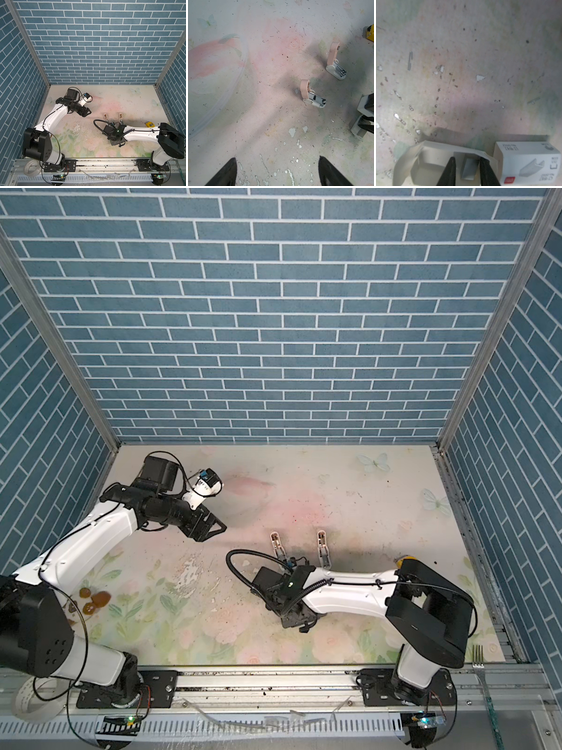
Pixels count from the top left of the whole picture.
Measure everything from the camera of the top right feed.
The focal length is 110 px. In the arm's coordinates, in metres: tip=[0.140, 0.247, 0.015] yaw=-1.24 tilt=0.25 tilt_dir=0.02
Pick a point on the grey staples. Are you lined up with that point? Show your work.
Grey staples: pixel (468, 168)
Going straight down, the gripper lands at: (465, 162)
Gap right in the picture ≈ 0.002 m
Gap up in the picture ≈ -0.001 m
Picture right, in the arm's axes = (cos(yaw), sin(yaw)) = (cos(-1.24), sin(-1.24)) = (0.325, -0.946)
Picture up, in the arm's axes = (-sin(yaw), cos(yaw)) = (0.946, 0.325)
Move = gap right * picture right + gap up * picture up = 0.002 * (0.325, -0.946) + (-0.001) * (0.946, 0.325) = (0.000, -0.002) m
New position = tip + move = (0.140, 0.247) + (0.000, -0.002) = (0.140, 0.245) m
Distance to move = sqrt(0.000^2 + (-0.002)^2) = 0.002 m
Lined up (within 0.02 m)? 0.002 < 0.02, so yes
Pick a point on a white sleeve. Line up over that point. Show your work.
White sleeve: pixel (526, 162)
Going straight down, the gripper lands at: (465, 162)
Gap right in the picture ≈ 0.048 m
Gap up in the picture ≈ 0.005 m
Picture right, in the arm's axes = (cos(yaw), sin(yaw)) = (cos(-1.24), sin(-1.24)) = (0.325, -0.946)
Picture up, in the arm's axes = (-sin(yaw), cos(yaw)) = (0.946, 0.325)
Move = gap right * picture right + gap up * picture up = 0.048 * (0.325, -0.946) + 0.005 * (0.946, 0.325) = (0.020, -0.044) m
New position = tip + move = (0.140, 0.247) + (0.020, -0.044) = (0.160, 0.203) m
Distance to move = sqrt(0.020^2 + (-0.044)^2) = 0.048 m
Lined up before moving (within 0.02 m)? 0.048 >= 0.02, so no
